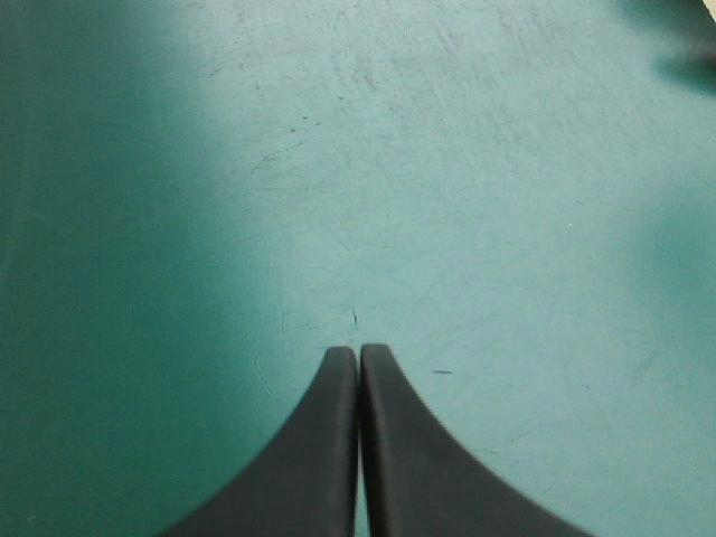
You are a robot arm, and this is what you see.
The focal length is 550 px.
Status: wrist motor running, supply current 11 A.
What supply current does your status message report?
The status message reports a supply current of 11 A.

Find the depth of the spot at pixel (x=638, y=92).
The depth is 0.372 meters.

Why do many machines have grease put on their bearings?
Grease reduces friction and wear between the moving parts.

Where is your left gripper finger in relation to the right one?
The left finger is right next to the right one, with only a narrow gap between them.

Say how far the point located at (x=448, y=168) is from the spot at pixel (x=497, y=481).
I'd say 0.276 meters.

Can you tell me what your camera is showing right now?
I see a scuffed, mostly bare teal-green surface, with my two dark gripper fingers reaching in from the bottom of the view.

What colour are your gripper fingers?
Dark grey or black.

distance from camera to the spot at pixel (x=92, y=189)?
Roughly 0.314 meters from the viewpoint.

